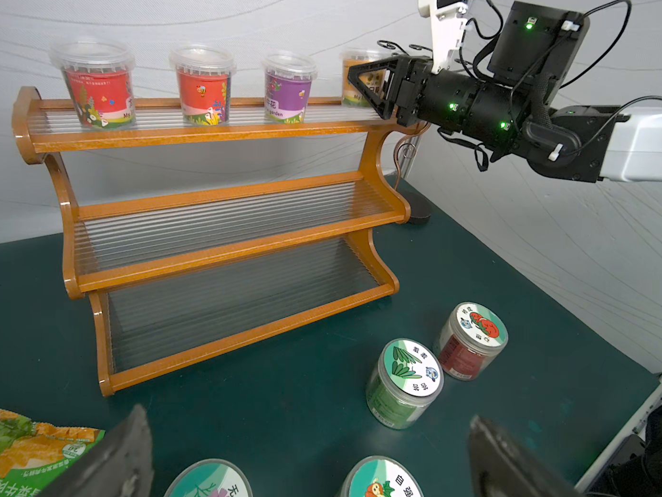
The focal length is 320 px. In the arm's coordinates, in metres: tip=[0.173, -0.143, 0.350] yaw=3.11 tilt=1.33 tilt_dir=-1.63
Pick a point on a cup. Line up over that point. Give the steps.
Cup: at (288, 68)
Spot straight below the gripper: below the image
Error right in the image ≈ -0.027 m
Error up in the image ≈ 0.366 m
Image right, in the arm's axes = (cos(yaw), sin(yaw)) = (cos(3.11), sin(3.11)) = (-1.000, 0.032)
Image up, in the arm's axes = (-sin(yaw), cos(yaw)) = (-0.032, -1.000)
Move = error right × image right + error up × image up = -0.027 × (-1.000, 0.032) + 0.366 × (-0.032, -1.000) = (0.015, -0.367) m
New position = tip + move = (0.173, -0.143) + (0.015, -0.367) = (0.188, -0.510) m
Distance to move = √(0.015² + (-0.367)²) = 0.367 m
Lined up to begin with (within 0.02 m)? 0.367 ≥ 0.02, so no
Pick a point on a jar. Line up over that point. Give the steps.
Jar: at (406, 378)
Spot straight below the gripper: below the image
Error right in the image ≈ 0.161 m
Error up in the image ≈ 0.171 m
Image right, in the arm's axes = (cos(yaw), sin(yaw)) = (cos(3.11), sin(3.11)) = (-1.000, 0.032)
Image up, in the arm's axes = (-sin(yaw), cos(yaw)) = (-0.032, -1.000)
Move = error right × image right + error up × image up = 0.161 × (-1.000, 0.032) + 0.171 × (-0.032, -1.000) = (-0.166, -0.166) m
New position = tip + move = (0.173, -0.143) + (-0.166, -0.166) = (0.007, -0.309) m
Distance to move = √((-0.166)² + (-0.166)²) = 0.235 m
Lined up to begin with (within 0.02 m)? 0.235 ≥ 0.02, so no
